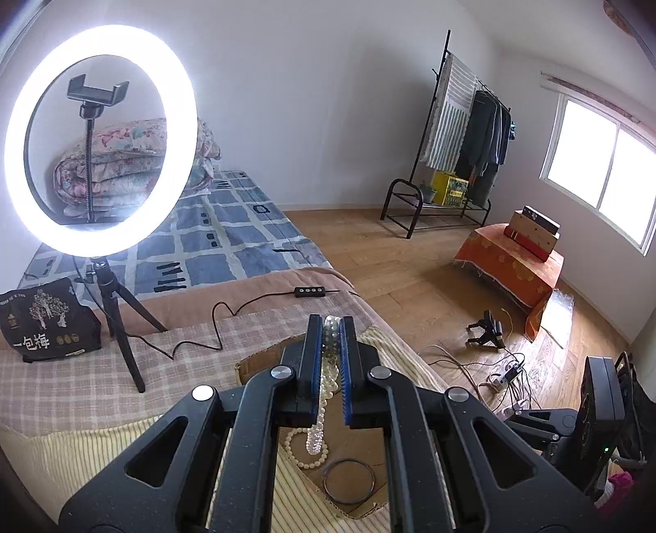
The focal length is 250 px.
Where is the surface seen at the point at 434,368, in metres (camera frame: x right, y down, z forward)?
(0.388, 0.404, 0.812)

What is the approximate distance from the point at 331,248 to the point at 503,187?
7.497 feet

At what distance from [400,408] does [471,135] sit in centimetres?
226.7

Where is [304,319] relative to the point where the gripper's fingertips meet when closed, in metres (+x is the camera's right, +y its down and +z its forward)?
(-0.048, 0.082, 0.350)

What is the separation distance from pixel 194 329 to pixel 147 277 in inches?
9.13

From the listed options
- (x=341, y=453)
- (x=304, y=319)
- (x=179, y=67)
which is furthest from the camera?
(x=304, y=319)

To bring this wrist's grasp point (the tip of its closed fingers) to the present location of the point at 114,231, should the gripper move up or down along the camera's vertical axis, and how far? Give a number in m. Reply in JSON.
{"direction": "up", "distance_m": 0.065}

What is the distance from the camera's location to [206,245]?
65.9cm

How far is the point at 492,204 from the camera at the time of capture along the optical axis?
96.62 inches

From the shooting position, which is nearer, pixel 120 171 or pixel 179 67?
pixel 179 67

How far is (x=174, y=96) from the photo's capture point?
6.28 inches

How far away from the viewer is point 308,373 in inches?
3.13

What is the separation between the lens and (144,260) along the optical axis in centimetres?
53.1

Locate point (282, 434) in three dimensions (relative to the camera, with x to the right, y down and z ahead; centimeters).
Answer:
(-6.2, 23.4, 27.4)

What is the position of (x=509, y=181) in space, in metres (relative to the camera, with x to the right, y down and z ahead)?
(2.042, -0.879, 2.222)

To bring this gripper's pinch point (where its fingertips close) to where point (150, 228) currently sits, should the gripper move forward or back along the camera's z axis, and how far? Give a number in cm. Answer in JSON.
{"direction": "forward", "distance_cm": 9.9}

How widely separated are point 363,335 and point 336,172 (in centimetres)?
154.3

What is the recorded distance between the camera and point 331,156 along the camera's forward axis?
1690 millimetres

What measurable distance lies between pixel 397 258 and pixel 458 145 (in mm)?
1155

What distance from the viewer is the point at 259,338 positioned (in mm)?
419

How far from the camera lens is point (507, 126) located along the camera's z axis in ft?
5.409

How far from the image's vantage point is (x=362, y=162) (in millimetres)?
1854

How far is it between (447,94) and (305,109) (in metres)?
1.016

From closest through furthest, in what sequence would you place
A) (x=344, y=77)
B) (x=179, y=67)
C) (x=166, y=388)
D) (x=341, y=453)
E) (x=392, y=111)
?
1. (x=179, y=67)
2. (x=341, y=453)
3. (x=166, y=388)
4. (x=344, y=77)
5. (x=392, y=111)

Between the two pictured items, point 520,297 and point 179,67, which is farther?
point 520,297

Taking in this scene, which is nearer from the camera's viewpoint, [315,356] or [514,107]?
[315,356]

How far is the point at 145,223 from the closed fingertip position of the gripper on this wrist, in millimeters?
232
